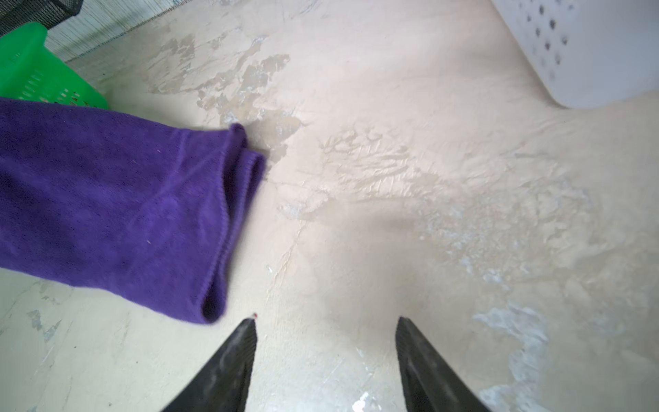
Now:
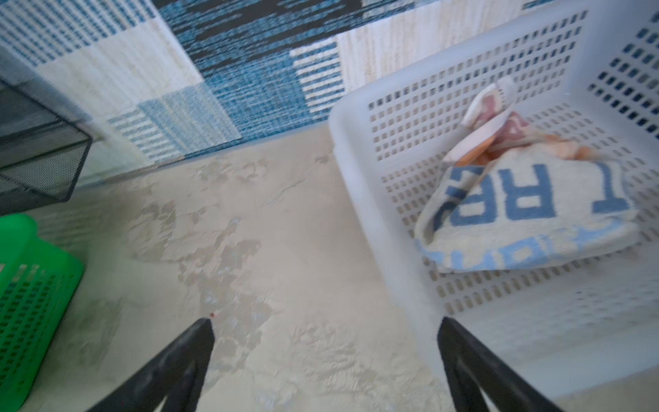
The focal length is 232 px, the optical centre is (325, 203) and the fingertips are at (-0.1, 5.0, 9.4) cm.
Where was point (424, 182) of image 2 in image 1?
out of view
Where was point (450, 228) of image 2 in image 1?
out of view
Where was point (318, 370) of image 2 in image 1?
[357, 177]
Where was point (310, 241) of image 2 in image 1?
[352, 44]
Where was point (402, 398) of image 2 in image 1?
[475, 203]
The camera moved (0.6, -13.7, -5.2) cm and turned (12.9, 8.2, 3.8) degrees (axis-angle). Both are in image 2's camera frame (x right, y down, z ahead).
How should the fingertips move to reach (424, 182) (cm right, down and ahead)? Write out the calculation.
Same point in image 1: out of view, so can't triangulate
Estimated depth ≈ 29.4 cm
Right of the camera ≈ 12.5 cm
Down from the camera ≈ -2.4 cm
From the fingertips = (right, down, depth) − fingertips = (12.5, -2.4, 29.4) − (-0.1, 5.0, 9.4) = (12.6, -7.4, 20.0) cm
Between the fingers? no
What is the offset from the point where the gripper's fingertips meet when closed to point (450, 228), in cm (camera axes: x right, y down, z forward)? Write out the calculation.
Same point in image 1: out of view, so can't triangulate
Estimated depth ≈ 20.1 cm
Right of the camera ≈ 10.8 cm
Down from the camera ≈ 2.0 cm
From the fingertips = (right, down, depth) − fingertips = (10.8, 2.0, 20.1) − (-0.1, 5.0, 9.4) = (10.9, -3.0, 10.7) cm
Between the fingers? no
